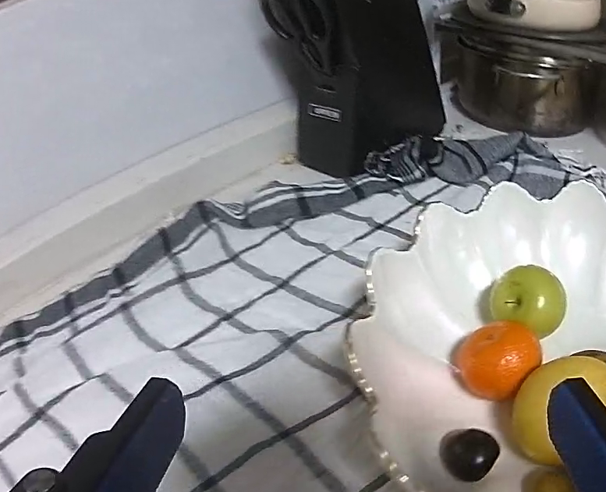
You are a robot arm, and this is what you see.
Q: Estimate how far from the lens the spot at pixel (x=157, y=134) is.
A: Looks like 45.1 cm.
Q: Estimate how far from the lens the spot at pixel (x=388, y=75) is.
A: Looks like 44.7 cm.
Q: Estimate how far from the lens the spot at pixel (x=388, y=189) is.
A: Looks like 45.7 cm.
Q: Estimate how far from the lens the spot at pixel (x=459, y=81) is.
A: Looks like 58.2 cm.
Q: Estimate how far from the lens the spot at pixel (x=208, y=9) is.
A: Looks like 42.4 cm.
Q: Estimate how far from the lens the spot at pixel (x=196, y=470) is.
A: Looks like 25.1 cm.
